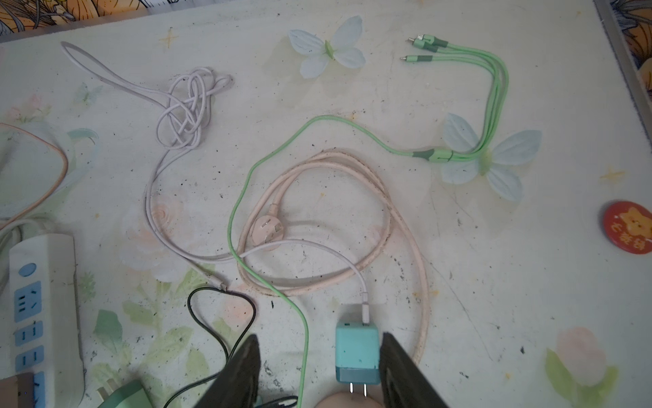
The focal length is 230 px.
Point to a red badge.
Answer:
(627, 231)

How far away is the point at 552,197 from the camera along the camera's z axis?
24.2cm

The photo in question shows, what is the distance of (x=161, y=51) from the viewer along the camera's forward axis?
0.349m

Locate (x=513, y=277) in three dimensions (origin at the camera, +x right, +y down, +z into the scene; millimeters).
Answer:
(196, 58, 231)

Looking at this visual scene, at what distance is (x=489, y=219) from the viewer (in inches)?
9.63

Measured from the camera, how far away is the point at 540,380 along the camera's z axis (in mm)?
210

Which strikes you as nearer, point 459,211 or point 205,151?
point 459,211

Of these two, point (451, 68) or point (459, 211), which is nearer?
point (459, 211)

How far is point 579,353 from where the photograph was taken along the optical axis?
211 mm

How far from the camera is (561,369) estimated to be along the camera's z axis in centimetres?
21.0

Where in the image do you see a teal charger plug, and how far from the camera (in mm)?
[357,353], 207 mm

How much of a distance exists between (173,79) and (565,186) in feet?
1.675

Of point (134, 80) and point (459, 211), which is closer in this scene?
point (459, 211)

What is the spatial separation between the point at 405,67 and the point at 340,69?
0.278 feet

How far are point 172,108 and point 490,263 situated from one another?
0.410 m

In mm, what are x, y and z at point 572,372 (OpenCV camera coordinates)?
(233, 134, 209)

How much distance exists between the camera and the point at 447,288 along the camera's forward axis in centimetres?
23.5

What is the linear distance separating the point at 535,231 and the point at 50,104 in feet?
2.206

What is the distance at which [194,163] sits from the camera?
301mm
